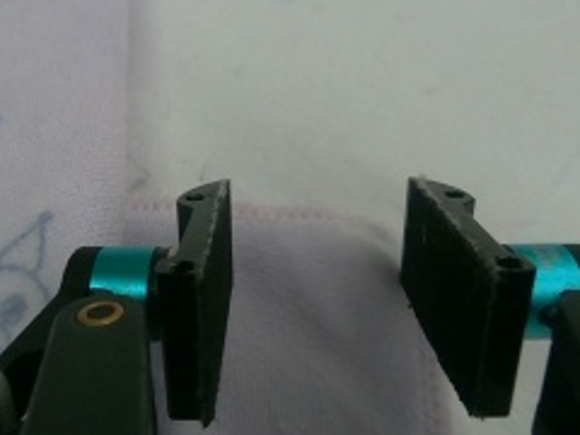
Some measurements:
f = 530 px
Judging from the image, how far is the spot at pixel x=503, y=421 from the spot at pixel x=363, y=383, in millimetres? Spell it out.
twenty-eight millimetres

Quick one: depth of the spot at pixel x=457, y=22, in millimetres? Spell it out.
one hundred forty-seven millimetres

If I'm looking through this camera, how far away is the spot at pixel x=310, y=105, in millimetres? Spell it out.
one hundred thirty-four millimetres

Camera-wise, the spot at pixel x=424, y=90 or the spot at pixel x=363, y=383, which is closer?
the spot at pixel x=363, y=383

